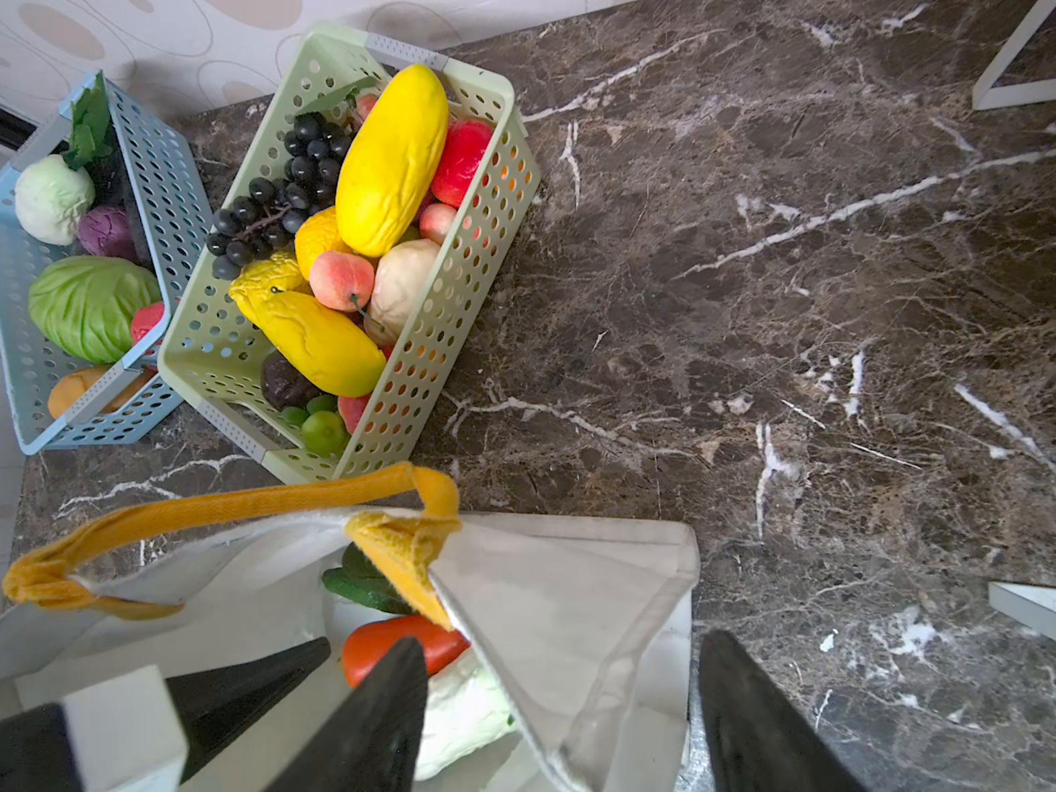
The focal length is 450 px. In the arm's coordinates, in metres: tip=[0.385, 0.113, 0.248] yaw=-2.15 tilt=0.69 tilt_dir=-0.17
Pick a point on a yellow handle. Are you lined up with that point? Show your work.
Yellow handle: at (36, 582)
Spot straight below the gripper: (663, 533)
Gap right in the image ≈ -0.205 m
Gap up in the image ≈ 0.000 m
Image right, in the arm's axes = (cos(yaw), sin(yaw)) = (cos(-2.15), sin(-2.15)) = (-0.547, -0.837)
Image up, in the arm's axes = (-sin(yaw), cos(yaw)) = (0.837, -0.547)
Move = gap right × image right + gap up × image up = -0.205 × (-0.547, -0.837) + 0.000 × (0.837, -0.547) = (0.112, 0.172) m
Target = tip + move = (0.385, 0.113) + (0.112, 0.172) = (0.497, 0.285) m
Distance to move = √(0.112² + 0.172²) = 0.205 m
Lined up (within 0.02 m)? 0.205 ≥ 0.02, so no
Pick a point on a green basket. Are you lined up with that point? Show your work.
Green basket: at (216, 349)
Spot straight below the gripper: (663, 533)
Gap right in the image ≈ -0.377 m
Gap up in the image ≈ 0.141 m
Image right, in the arm's axes = (cos(yaw), sin(yaw)) = (cos(-2.15), sin(-2.15)) = (-0.547, -0.837)
Image up, in the arm's axes = (-sin(yaw), cos(yaw)) = (0.837, -0.547)
Move = gap right × image right + gap up × image up = -0.377 × (-0.547, -0.837) + 0.141 × (0.837, -0.547) = (0.324, 0.238) m
Target = tip + move = (0.385, 0.113) + (0.324, 0.238) = (0.709, 0.351) m
Distance to move = √(0.324² + 0.238²) = 0.402 m
Lined up (within 0.02 m)? 0.402 ≥ 0.02, so no
